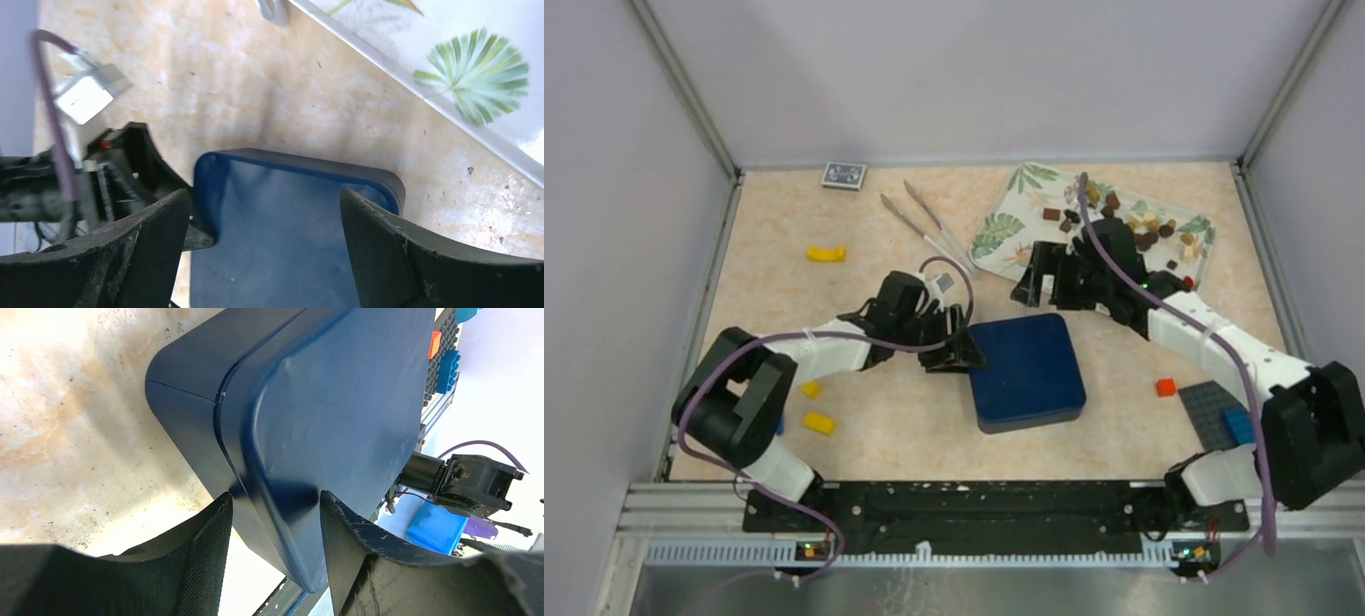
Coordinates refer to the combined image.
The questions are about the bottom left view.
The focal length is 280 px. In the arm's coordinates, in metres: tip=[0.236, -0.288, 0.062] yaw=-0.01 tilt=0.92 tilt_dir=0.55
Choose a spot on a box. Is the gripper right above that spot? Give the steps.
Box: at (321, 397)
Where the gripper would land: (276, 498)
Gap right in the image ≈ 0.003 m
Gap up in the image ≈ 0.055 m
Image right, in the arm's axes = (cos(yaw), sin(yaw)) = (cos(-0.01), sin(-0.01)) = (1.000, -0.010)
Image up, in the arm's axes = (-sin(yaw), cos(yaw)) = (0.010, 1.000)
Move = gap right · image right + gap up · image up = 0.003 · (1.000, -0.010) + 0.055 · (0.010, 1.000) = (0.004, 0.055) m
Goal = tip + move = (0.236, -0.288) + (0.004, 0.055) = (0.240, -0.233) m
Distance to move = √(0.004² + 0.055²) = 0.055 m
Lined up (within 0.02 m)? 0.055 ≥ 0.02, so no
